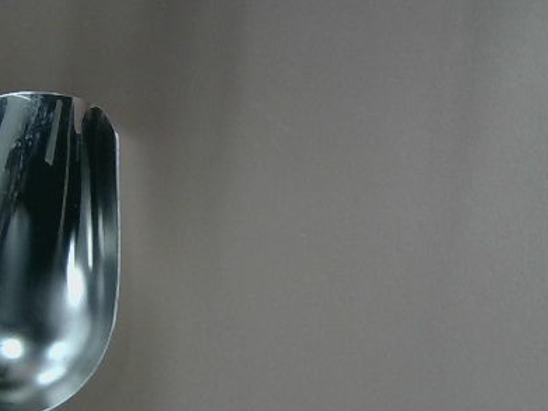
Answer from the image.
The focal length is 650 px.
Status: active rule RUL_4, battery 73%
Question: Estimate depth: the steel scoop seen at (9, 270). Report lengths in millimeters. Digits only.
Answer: 290

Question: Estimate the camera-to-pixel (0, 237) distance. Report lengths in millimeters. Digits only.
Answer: 291

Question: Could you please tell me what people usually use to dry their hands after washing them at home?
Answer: A towel

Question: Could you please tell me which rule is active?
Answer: The active rule is RUL_4.

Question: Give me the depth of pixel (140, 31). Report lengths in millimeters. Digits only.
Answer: 313

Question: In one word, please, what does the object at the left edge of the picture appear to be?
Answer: Scoop

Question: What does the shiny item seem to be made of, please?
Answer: Polished metal

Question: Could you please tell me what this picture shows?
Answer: A shiny, curved metal scoop with a rounded end sits at the left edge, in front of a plain grey-brown surface.

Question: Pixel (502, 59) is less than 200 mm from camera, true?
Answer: No.

